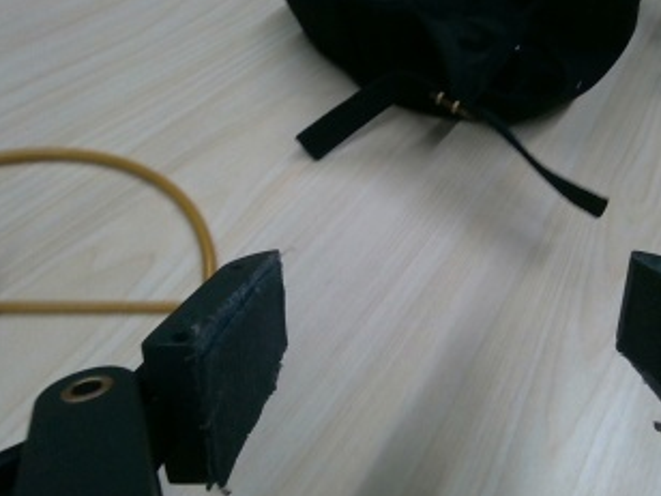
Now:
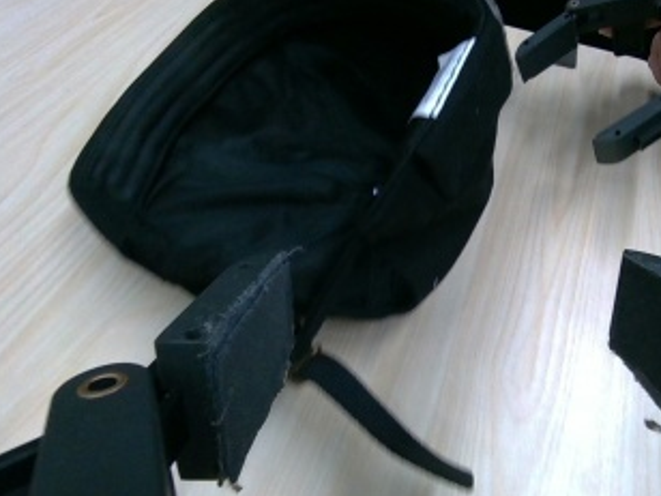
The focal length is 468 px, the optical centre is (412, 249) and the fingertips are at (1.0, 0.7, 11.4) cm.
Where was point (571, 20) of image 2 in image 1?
out of view
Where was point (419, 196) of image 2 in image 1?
out of view
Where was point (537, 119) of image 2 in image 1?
out of view
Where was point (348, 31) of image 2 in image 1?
out of view
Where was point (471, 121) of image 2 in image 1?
out of view
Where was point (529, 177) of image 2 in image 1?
[653, 66]
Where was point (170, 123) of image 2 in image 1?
out of view
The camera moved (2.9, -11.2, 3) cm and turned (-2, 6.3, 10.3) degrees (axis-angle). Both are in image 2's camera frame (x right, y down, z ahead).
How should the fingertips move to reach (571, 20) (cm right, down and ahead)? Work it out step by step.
Match in image 1: out of view, so can't triangulate
Depth by eye ≈ 27.1 cm
Right of the camera ≈ 9.3 cm
Down from the camera ≈ -13.4 cm
From the fingertips = (right, down, depth) − fingertips = (9.3, -13.4, 27.1) − (1.0, 0.7, 11.4) = (8.3, -14.1, 15.7) cm
Is that point where the fingertips would close? no
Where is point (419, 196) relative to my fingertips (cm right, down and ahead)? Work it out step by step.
Match in image 1: out of view, so can't triangulate
Depth by eye ≈ 16.6 cm
Right of the camera = (x − centre x) × depth ÷ focal length = (419 − 412) × 16.6 ÷ 468 = 0.2 cm
Down from the camera = (y − centre y) × depth ÷ focal length = (196 − 249) × 16.6 ÷ 468 = -1.9 cm
From the fingertips = (right, down, depth) − fingertips = (0.2, -1.9, 16.6) − (1.0, 0.7, 11.4) = (-0.8, -2.6, 5.2) cm
Is that point where the fingertips would close? no
